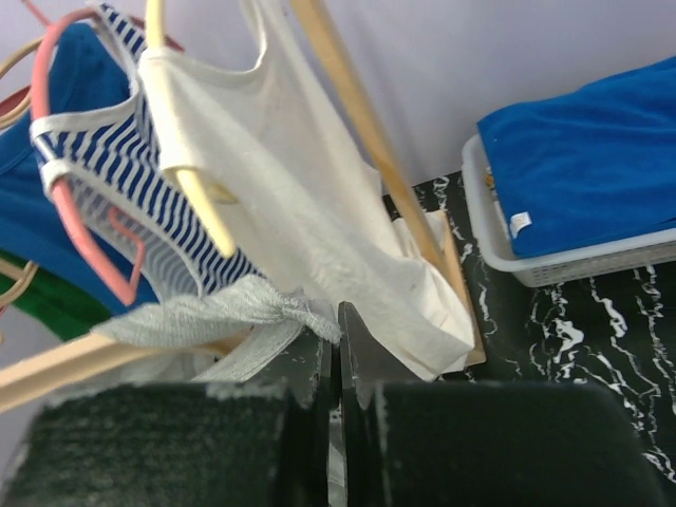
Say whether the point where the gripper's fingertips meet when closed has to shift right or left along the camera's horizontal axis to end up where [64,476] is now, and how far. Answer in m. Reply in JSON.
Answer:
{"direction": "left", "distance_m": 0.019}

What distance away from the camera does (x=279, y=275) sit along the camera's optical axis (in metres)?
0.288

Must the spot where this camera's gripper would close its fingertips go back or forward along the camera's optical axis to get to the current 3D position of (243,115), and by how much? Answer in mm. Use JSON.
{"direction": "forward", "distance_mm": 120}

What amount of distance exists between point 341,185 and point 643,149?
1.156 feet

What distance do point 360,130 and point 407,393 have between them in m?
0.371

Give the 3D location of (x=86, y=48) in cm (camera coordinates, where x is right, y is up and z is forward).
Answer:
(-27.4, 22.5, 43.7)

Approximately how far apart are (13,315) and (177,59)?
2.565 feet

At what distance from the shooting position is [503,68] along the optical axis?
0.594 m

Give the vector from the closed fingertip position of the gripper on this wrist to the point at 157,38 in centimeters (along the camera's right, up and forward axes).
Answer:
(-10.0, 14.1, 7.8)

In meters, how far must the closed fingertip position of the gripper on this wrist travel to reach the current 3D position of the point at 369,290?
0.187

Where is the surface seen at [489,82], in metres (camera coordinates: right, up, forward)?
(0.220, 0.262, 0.614)

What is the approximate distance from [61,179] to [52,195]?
1.2cm

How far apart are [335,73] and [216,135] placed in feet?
0.505

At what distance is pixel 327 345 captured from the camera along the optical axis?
0.333 feet

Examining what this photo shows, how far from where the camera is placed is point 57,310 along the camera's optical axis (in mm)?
404

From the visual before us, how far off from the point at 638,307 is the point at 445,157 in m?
0.379

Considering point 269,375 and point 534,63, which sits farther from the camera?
point 534,63

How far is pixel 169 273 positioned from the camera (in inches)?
13.14

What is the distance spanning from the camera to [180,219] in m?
0.350

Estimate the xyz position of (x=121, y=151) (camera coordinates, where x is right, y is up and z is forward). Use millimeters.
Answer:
(-170, 82, 317)

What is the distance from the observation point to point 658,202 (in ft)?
1.413

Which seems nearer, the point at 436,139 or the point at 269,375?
the point at 269,375

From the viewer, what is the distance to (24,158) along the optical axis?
0.360m

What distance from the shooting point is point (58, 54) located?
0.406m

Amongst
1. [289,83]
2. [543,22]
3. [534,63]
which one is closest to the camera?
[289,83]

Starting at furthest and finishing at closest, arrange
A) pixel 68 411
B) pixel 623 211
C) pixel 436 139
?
pixel 436 139, pixel 623 211, pixel 68 411

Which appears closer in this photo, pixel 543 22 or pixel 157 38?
pixel 157 38
